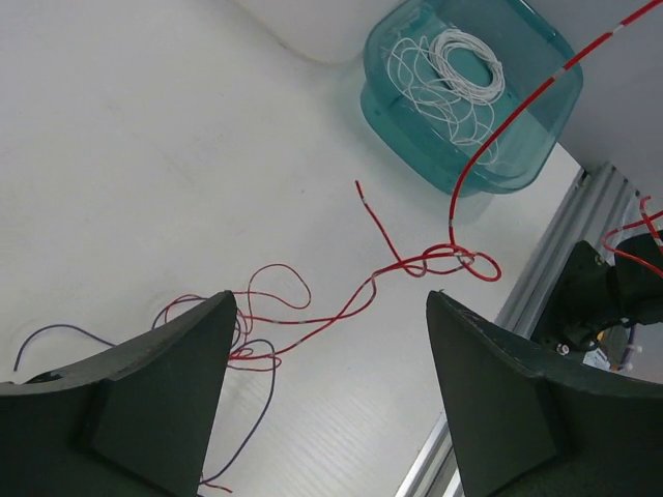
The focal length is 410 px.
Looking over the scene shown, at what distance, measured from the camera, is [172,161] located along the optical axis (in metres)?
0.39

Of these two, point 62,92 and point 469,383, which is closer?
point 469,383

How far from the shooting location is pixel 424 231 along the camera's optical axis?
0.48 metres

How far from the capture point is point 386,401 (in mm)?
388

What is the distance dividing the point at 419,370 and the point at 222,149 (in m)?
0.30

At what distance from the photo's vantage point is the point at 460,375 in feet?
0.37

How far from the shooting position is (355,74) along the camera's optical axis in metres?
0.52

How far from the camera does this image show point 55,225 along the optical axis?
0.33 meters

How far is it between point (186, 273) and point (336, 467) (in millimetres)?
213

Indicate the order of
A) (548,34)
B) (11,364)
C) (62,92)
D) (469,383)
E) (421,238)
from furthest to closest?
(548,34) > (421,238) > (62,92) > (11,364) > (469,383)

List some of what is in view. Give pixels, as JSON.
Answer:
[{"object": "red strand", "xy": [345, 311]}]

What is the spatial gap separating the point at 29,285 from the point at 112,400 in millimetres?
310

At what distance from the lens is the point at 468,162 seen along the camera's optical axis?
16.68 inches

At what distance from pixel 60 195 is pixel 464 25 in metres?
0.61

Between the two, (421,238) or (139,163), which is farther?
(421,238)

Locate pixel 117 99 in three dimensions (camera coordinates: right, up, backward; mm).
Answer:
(-210, 150, -390)

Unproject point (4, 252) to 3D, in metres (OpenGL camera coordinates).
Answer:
(-0.255, 0.002, -0.311)

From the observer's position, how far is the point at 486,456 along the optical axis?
0.09 metres
